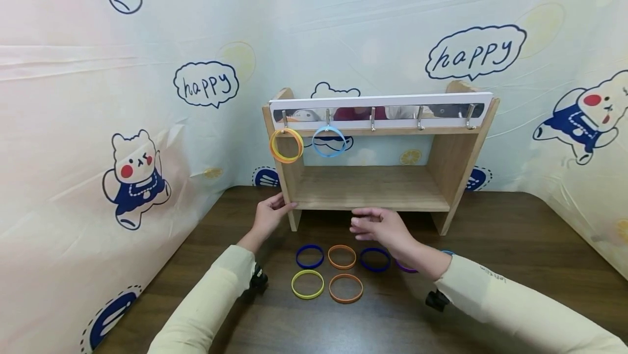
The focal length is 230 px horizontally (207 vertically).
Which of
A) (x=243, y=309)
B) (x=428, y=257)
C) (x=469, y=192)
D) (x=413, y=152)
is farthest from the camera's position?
(x=469, y=192)

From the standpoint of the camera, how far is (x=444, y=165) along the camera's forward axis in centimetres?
56.2

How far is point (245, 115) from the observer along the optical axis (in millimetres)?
619

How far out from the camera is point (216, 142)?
66.0 centimetres

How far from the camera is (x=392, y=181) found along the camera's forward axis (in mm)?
634

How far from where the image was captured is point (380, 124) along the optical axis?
1.362 feet

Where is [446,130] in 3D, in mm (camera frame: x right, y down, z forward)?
(221, -91, 413)

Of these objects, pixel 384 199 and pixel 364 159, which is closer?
pixel 384 199

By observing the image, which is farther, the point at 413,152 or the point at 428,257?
the point at 413,152

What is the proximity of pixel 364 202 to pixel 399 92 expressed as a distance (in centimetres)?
31.6

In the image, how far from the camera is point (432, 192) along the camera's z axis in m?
0.588

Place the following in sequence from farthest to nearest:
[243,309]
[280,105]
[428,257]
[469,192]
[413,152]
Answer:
[469,192]
[413,152]
[243,309]
[280,105]
[428,257]

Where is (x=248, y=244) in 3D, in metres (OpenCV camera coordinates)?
(-0.152, 0.154, 0.472)

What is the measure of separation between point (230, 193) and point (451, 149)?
69.9 centimetres

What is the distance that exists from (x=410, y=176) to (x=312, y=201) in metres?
0.296

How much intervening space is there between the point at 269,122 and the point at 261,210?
0.230 meters

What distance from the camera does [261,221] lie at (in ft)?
1.685

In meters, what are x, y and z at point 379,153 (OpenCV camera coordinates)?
(0.169, -0.077, 0.692)

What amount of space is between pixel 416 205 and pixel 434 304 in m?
0.230

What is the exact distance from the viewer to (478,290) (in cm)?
32.1

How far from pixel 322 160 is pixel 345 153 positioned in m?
0.075

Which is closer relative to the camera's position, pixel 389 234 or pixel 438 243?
pixel 389 234

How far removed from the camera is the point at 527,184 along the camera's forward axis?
696 mm
